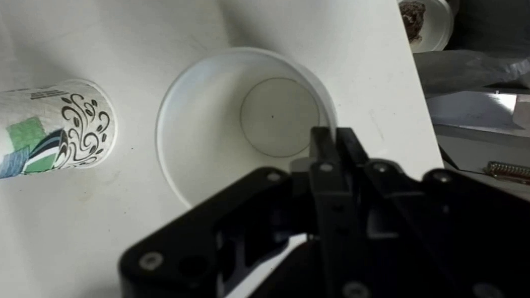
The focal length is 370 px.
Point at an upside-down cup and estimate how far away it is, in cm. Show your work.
Pixel: (63, 129)
Endpoints: (19, 90), (32, 174)
Size in pixels = sqrt((32 - 19)^2 + (174 - 90)^2) = 85 px
Actual size: about 6.6 cm
Distance = focal length * actual size / size in pixels = 370 * 6.6 / 85 = 28.7 cm
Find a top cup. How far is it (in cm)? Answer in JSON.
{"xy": [209, 136], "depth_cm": 23.1}
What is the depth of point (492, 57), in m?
0.589
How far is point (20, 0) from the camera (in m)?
0.367
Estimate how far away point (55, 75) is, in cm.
36.7
